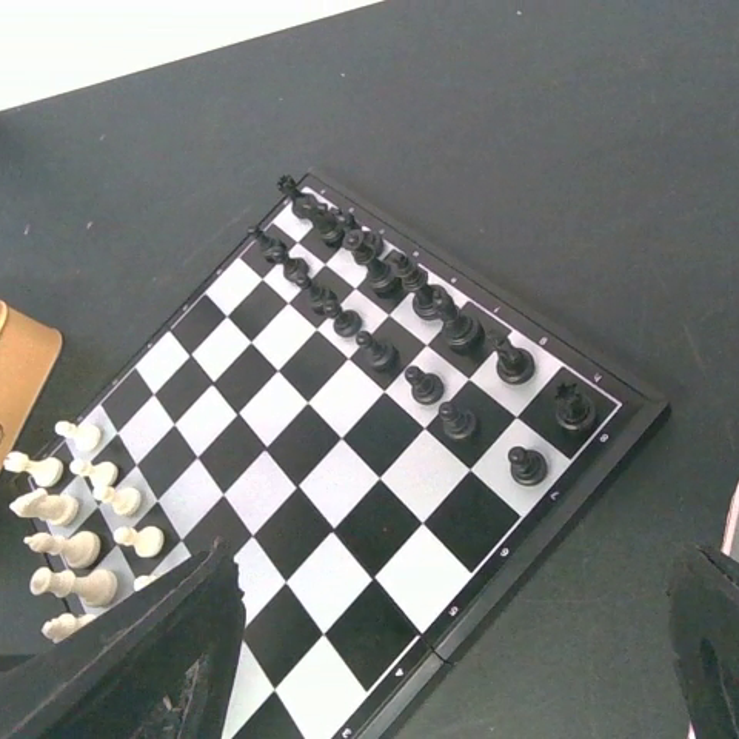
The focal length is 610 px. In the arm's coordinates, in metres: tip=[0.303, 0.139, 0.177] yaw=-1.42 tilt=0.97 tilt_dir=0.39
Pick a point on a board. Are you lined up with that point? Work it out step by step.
Board: at (379, 531)
Where the gripper would land if it went straight down: (595, 642)
Error right in the image ≈ -0.089 m
Error up in the image ≈ 0.046 m
Image right, in the arm's axes = (cos(yaw), sin(yaw)) = (cos(-1.42), sin(-1.42)) = (0.150, -0.989)
Image up, in the arm's axes = (-sin(yaw), cos(yaw)) = (0.989, 0.150)
Move = error right × image right + error up × image up = -0.089 × (0.150, -0.989) + 0.046 × (0.989, 0.150) = (0.032, 0.095) m
Target = tip + move = (0.303, 0.139) + (0.032, 0.095) = (0.335, 0.234) m
Length of the move = √(0.032² + 0.095²) = 0.100 m
Lined up (within 0.02 m)? 0.100 ≥ 0.02, so no
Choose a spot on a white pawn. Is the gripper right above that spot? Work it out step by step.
White pawn: at (45, 470)
Where the gripper would land if it went straight down: (595, 642)
Error right in the image ≈ -0.311 m
Error up in the image ≈ 0.096 m
Image right, in the arm's axes = (cos(yaw), sin(yaw)) = (cos(-1.42), sin(-1.42)) = (0.150, -0.989)
Image up, in the arm's axes = (-sin(yaw), cos(yaw)) = (0.989, 0.150)
Move = error right × image right + error up × image up = -0.311 × (0.150, -0.989) + 0.096 × (0.989, 0.150) = (0.048, 0.322) m
Target = tip + move = (0.303, 0.139) + (0.048, 0.322) = (0.351, 0.461) m
Length of the move = √(0.048² + 0.322²) = 0.326 m
Lined up (within 0.02 m)? 0.326 ≥ 0.02, so no
